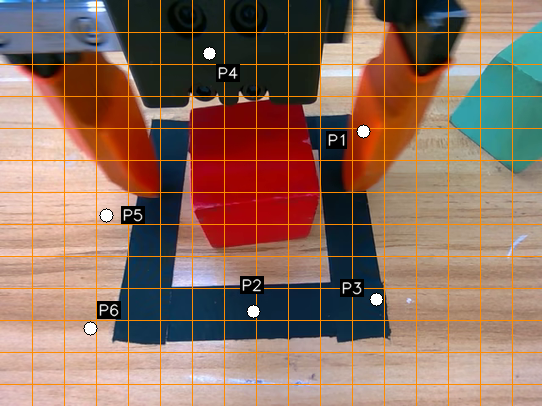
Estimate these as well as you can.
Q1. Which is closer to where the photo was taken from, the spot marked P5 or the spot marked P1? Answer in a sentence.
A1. The spot marked P1 is in front.

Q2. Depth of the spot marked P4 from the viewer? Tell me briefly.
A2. 6.6 centimetres, roughly.

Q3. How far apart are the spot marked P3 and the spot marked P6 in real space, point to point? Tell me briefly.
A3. roughly 10.9 centimetres

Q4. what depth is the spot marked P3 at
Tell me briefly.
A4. Looks like 12.8 centimetres.

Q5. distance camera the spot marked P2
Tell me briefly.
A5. Around 12.6 centimetres.

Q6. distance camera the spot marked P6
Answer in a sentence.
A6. I'd estimate 12.4 centimetres.

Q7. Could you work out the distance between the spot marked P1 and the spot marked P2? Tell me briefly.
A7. Best guess: 7.7 centimetres.

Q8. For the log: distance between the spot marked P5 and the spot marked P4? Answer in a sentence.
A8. The distance is about 10.3 centimetres.

